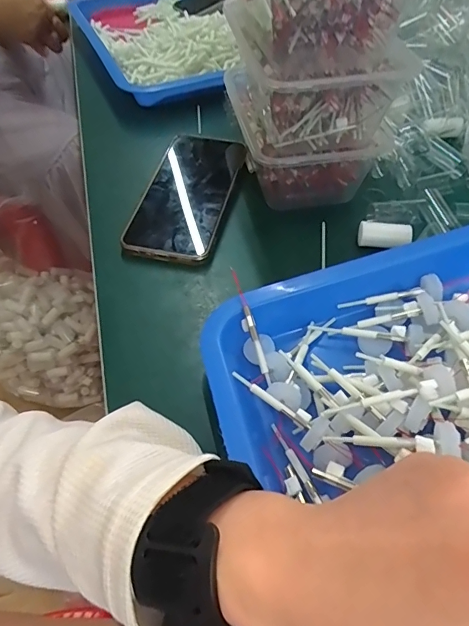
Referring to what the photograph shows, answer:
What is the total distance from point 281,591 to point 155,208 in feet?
1.06

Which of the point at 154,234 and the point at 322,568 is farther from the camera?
the point at 154,234

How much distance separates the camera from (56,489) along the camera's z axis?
19.8 centimetres

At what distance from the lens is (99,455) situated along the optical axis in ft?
0.66

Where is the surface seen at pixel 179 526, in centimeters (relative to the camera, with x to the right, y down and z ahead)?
(-2.0, 7.8, 16.0)

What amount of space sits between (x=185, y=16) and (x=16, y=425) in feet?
2.09

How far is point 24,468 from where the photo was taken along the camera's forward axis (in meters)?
0.21

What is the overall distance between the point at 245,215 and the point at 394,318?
0.18 meters

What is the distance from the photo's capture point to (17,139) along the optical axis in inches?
29.53

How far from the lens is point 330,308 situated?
0.30 m

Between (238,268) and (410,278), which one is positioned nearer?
(410,278)

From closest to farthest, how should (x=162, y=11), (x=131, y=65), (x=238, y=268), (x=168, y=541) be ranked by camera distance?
1. (x=168, y=541)
2. (x=238, y=268)
3. (x=131, y=65)
4. (x=162, y=11)

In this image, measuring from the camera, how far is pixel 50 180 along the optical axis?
80.9 cm

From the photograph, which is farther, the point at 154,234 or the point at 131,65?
the point at 131,65

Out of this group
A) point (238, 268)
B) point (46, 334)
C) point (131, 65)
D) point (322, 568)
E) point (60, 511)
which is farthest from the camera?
point (46, 334)

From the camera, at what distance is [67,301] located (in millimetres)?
968

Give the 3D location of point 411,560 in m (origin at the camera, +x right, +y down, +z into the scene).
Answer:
(0.050, 0.070, 0.124)

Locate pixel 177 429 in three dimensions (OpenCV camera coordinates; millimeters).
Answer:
(-33, 68, 253)

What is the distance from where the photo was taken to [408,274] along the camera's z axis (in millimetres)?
306

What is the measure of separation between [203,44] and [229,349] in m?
0.45

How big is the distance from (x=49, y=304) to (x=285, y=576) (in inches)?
35.09

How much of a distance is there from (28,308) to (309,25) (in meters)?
0.78

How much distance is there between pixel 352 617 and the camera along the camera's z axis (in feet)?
0.41
